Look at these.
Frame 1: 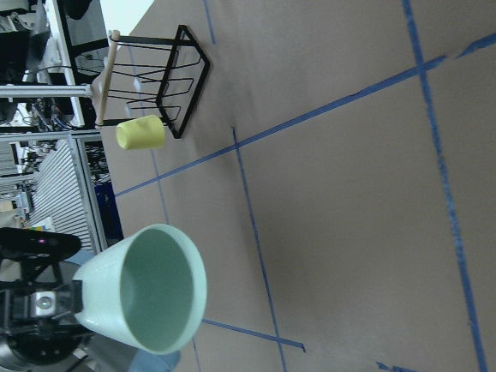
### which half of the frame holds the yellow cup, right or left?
Left

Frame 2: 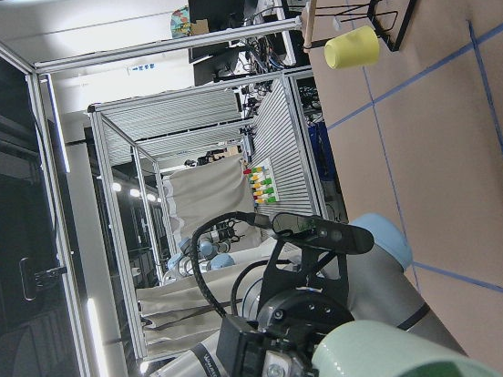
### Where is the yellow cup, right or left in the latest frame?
Right

